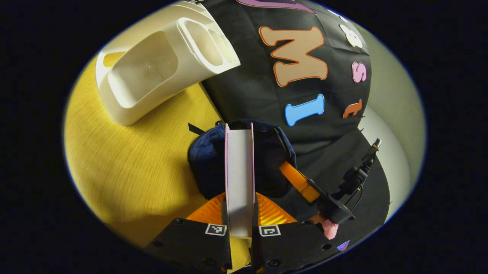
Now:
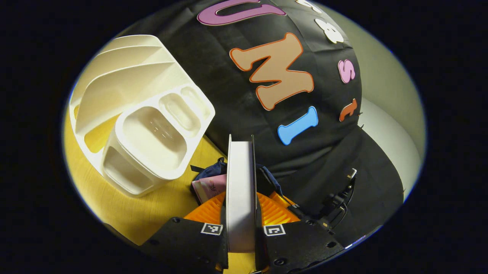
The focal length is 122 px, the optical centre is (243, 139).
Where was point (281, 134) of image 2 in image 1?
[288, 113]
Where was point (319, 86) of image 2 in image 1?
[331, 77]
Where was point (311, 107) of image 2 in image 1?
[320, 95]
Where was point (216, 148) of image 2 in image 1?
[220, 116]
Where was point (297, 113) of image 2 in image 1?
[307, 97]
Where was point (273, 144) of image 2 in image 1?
[277, 122]
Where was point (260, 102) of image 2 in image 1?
[275, 77]
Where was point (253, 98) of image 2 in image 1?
[269, 71]
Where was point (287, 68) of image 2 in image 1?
[307, 53]
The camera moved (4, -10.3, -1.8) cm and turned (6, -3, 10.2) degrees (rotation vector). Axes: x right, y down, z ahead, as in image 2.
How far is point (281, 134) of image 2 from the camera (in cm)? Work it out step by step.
Match in image 1: (288, 113)
Lens distortion: too large to triangulate
Depth by eye ≈ 64.4 cm
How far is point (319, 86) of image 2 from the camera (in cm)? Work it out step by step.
Match in image 1: (331, 77)
Lens distortion: too large to triangulate
Depth by eye ≈ 47.2 cm
